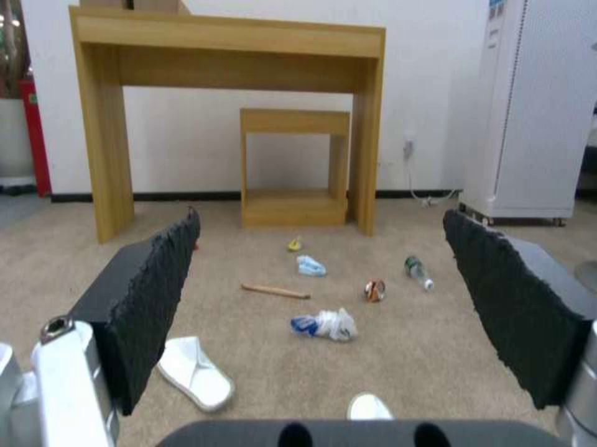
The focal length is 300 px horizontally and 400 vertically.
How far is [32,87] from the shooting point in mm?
1890

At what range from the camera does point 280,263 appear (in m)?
1.292

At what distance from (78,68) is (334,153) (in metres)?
1.315

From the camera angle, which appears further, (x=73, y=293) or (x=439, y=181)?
(x=439, y=181)

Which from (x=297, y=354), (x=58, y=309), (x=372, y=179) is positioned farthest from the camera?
(x=372, y=179)

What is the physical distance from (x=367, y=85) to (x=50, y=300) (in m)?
1.523

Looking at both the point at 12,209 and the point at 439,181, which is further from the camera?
the point at 439,181

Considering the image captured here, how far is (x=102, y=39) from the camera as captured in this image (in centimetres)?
125.5

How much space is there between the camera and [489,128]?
5.695ft

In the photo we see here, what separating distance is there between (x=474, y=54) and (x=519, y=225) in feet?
3.217

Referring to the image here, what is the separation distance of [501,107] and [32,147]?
2.932 m

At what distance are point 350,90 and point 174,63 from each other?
100.7 cm

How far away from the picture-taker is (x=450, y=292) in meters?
1.131

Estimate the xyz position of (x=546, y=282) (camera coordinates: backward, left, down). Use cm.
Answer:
(-8.0, -6.7, 1.2)

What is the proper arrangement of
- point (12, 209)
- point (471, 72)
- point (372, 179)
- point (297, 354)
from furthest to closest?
point (471, 72)
point (12, 209)
point (372, 179)
point (297, 354)

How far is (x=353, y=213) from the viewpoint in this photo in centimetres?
179.1

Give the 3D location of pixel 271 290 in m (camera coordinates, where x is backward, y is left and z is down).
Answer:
(-1.090, 0.103, 0.187)

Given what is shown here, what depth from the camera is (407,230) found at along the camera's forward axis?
1.686 m

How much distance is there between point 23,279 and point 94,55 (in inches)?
30.51

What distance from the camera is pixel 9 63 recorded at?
2010 mm

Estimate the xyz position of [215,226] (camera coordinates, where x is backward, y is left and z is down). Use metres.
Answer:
(-1.654, 0.468, 0.016)

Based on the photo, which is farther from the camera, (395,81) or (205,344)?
(395,81)

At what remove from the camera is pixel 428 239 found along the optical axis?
5.154ft
